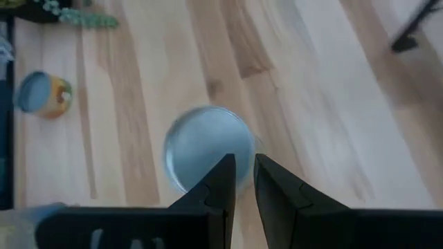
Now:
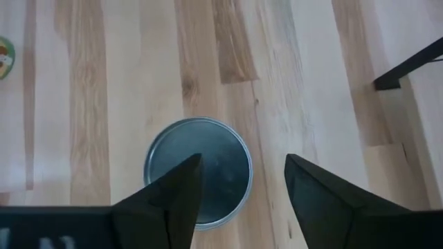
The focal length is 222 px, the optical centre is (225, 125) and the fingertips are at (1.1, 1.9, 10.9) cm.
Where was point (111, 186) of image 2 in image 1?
[158, 187]
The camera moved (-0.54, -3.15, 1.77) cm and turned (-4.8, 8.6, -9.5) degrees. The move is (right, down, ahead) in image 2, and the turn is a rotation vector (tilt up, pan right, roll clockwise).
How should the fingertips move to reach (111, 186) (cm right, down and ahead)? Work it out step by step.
In image 1: (158, 187)
Lens distortion: small
Corrected for the turn = (158, 187) rotated by (4.8, -8.6, 9.5) degrees = (113, 155)
Parallax in y = 155 − 186 = -31 px
Pixels from centre = 155 − 125 = 30 px
Depth = (focal length × move down − pixels from centre × move ahead) ÷ parallax = (222 × (-3.15) − 30 × 1.77) ÷ (-31) = (-699.3 − 53.1) ÷ (-31) = -752.4 ÷ (-31) = 24.3 cm
Right of the camera ≈ -12.7 cm
Down from the camera ≈ 6.7 cm
Offset = (right, down, depth) − fingertips = (-12.7, 6.7, 24.3) − (1.1, 1.9, 10.9) = (-13.8, 4.8, 13.4) cm
Would the fingertips close on that exact spot? no
